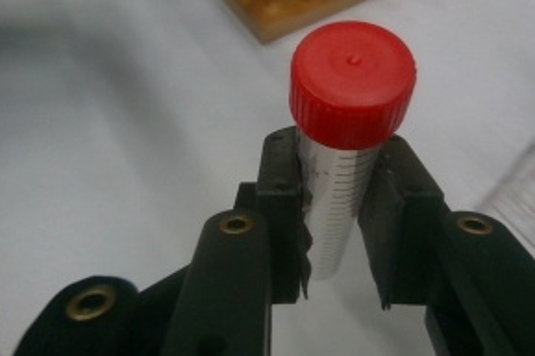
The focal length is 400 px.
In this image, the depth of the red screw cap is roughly 7 cm.
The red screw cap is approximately 2 cm in width.
